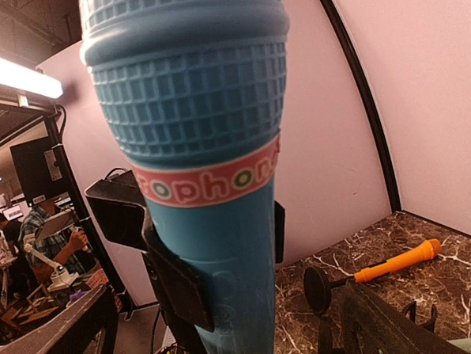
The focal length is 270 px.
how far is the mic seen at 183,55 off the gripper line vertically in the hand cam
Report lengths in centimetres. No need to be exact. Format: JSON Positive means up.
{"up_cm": 9}

